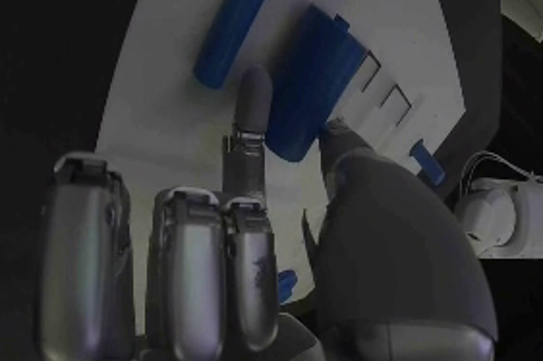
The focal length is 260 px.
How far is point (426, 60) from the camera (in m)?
0.191
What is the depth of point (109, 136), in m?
0.111
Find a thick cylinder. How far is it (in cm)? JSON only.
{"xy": [312, 70], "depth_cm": 11.3}
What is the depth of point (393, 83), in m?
0.162
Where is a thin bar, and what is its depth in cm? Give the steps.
Position in the image: (238, 12)
Endpoints: (218, 8), (251, 25)
Span in the image = √((251 − 218)² + (25 − 8)²) = 37 px
Physical span ≈ 1.4 cm
Depth = focal length × physical span / span in the image = 260 × 1.4 / 37 = 9.8 cm
